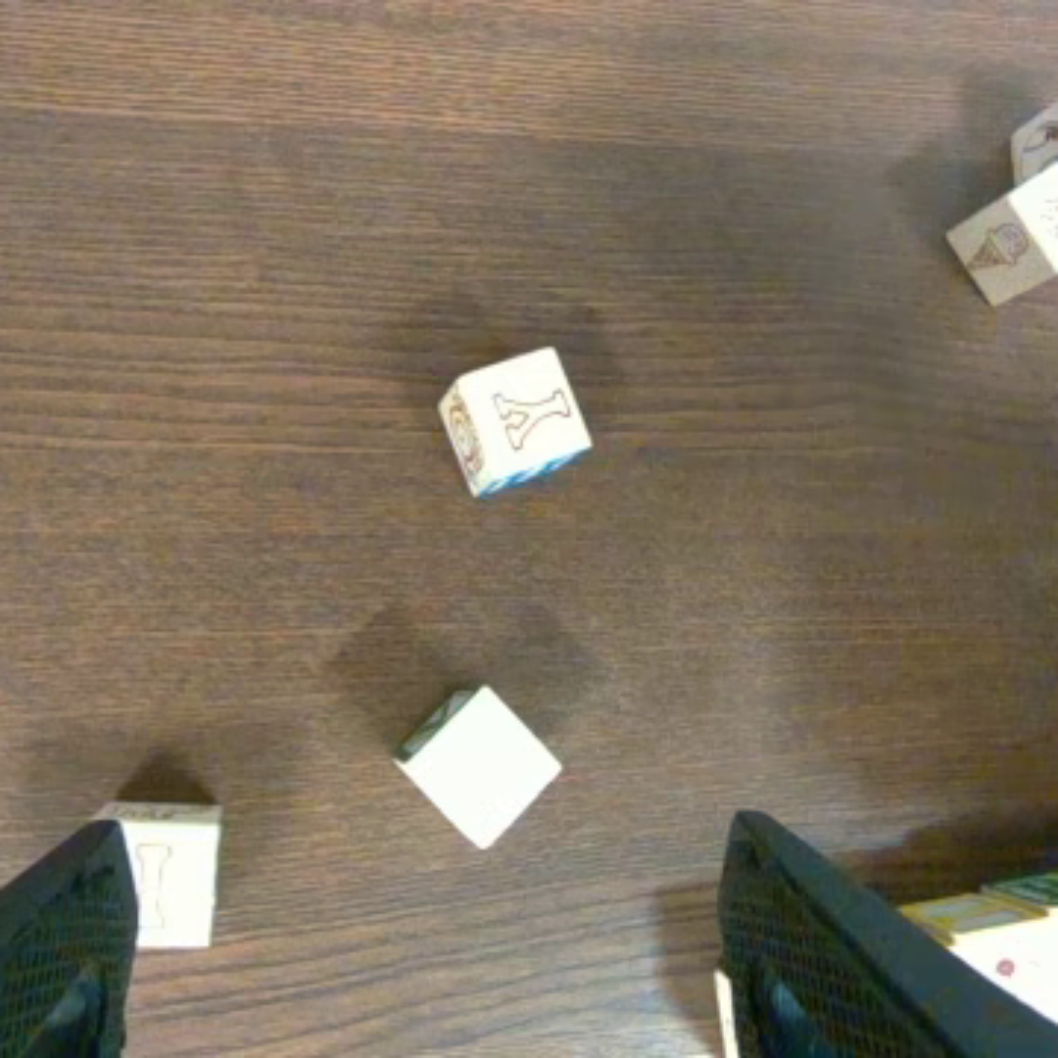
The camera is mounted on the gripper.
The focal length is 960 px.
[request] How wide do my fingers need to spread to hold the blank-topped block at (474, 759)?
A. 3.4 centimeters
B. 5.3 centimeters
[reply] A. 3.4 centimeters
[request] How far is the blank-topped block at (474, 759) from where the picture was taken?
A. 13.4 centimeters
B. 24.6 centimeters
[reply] B. 24.6 centimeters
